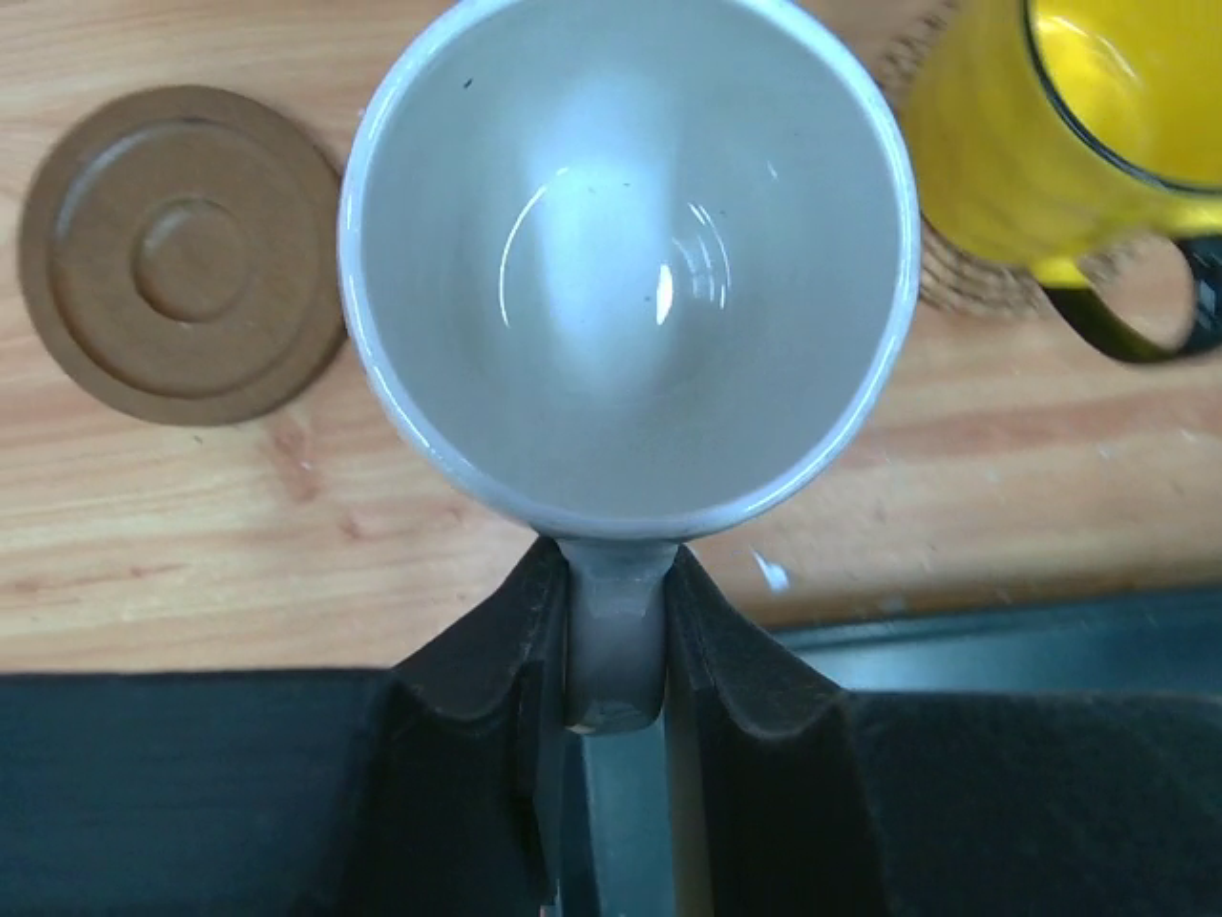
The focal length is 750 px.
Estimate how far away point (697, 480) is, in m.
0.11
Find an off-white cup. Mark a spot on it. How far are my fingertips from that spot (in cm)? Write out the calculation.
Where the fingertips would meet: pixel (619, 558), depth ≈ 14.9 cm
Off-white cup: pixel (631, 239), depth ≈ 14.1 cm
Forward = object depth − fingertip depth = 14.1 − 14.9 = -0.8 cm
Right of the fingertips ≈ 0.2 cm
Down from the fingertips ≈ -6.1 cm
Distance = √(forward² + right² + down²) = √((-0.8)² + 0.2² + (-6.1)²) = 6.2 cm
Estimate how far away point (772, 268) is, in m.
0.13
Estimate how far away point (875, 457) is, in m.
0.25
